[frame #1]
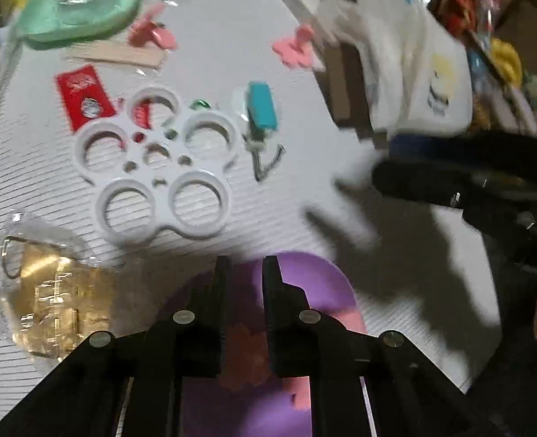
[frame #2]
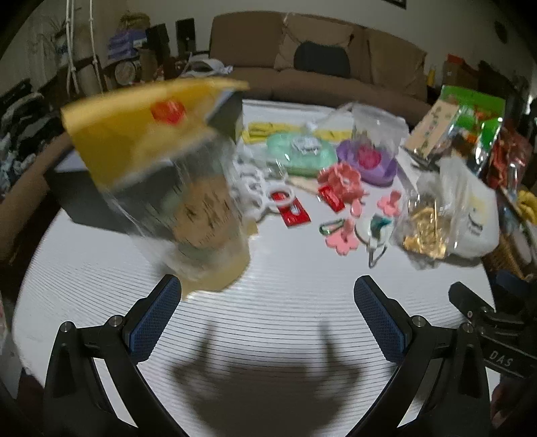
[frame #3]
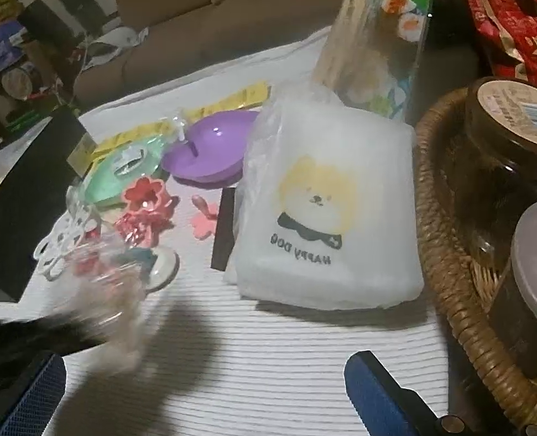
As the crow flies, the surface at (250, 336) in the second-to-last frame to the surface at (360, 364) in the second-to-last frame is 11.1 cm.
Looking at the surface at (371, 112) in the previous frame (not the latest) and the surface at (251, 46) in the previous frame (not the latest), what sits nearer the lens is the surface at (371, 112) in the previous frame (not the latest).
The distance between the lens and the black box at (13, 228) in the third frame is 35.1 cm.
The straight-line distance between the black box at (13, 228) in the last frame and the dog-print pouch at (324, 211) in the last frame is 39.3 cm.
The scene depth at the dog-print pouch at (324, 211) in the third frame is 19.5 cm.
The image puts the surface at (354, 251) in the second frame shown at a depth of 22.9 cm.
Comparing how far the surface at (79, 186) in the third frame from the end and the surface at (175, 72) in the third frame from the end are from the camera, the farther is the surface at (175, 72) in the third frame from the end.
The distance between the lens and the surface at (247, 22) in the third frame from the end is 22.2 cm.
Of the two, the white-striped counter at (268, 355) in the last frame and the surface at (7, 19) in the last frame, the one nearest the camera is the white-striped counter at (268, 355) in the last frame.
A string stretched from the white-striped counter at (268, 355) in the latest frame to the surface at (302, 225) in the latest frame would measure 9.3 cm.
